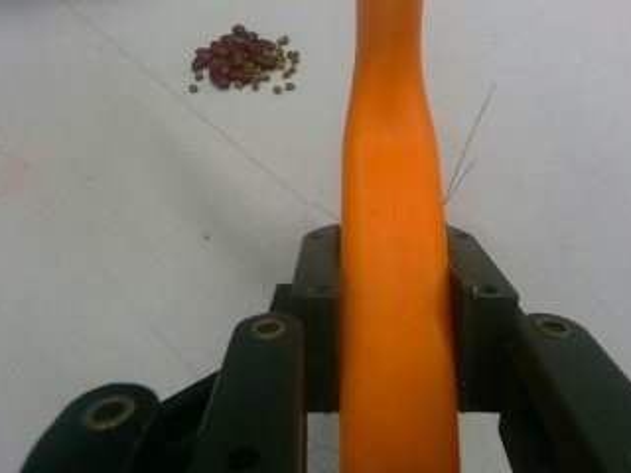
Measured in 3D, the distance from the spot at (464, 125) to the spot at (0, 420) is 0.26 meters.
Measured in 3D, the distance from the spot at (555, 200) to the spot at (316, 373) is 0.19 meters.
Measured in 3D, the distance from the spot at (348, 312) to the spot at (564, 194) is 0.19 meters.
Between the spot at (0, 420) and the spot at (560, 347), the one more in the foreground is the spot at (560, 347).
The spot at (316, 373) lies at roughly 0.08 meters from the camera.
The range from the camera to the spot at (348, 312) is 0.08 meters.
